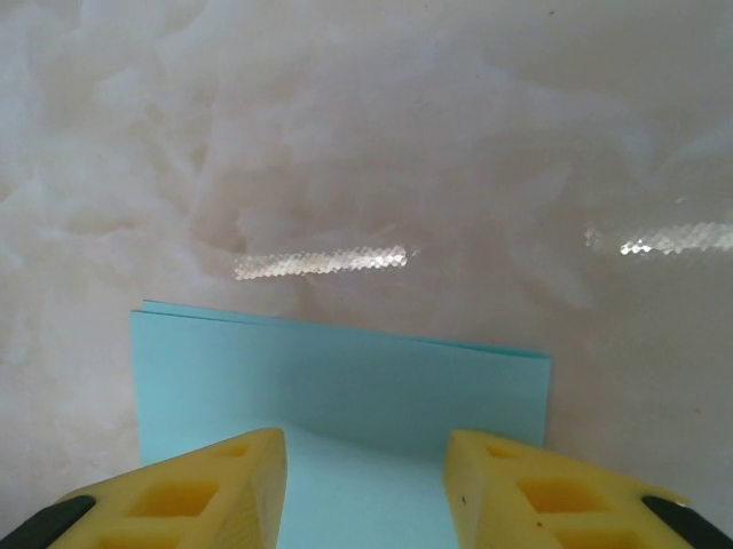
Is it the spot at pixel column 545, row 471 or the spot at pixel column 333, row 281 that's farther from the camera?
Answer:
spot at pixel column 333, row 281
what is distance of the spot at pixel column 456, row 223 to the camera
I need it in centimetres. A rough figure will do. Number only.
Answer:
9
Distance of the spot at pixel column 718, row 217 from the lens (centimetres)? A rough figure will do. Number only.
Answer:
7
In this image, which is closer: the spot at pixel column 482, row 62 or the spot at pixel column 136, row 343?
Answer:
spot at pixel column 482, row 62
